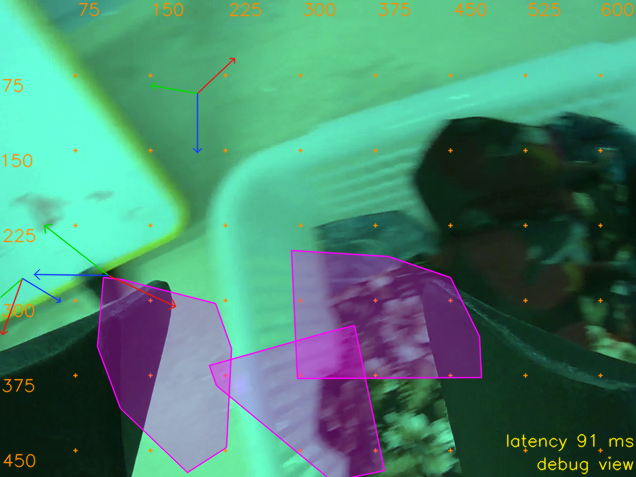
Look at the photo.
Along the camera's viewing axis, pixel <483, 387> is 103 mm out.
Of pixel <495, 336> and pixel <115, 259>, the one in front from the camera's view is pixel <495, 336>.
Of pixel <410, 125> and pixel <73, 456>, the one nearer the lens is pixel <73, 456>.
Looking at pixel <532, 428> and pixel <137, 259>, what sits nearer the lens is pixel <532, 428>.
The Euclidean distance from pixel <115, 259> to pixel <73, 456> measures 267 mm.
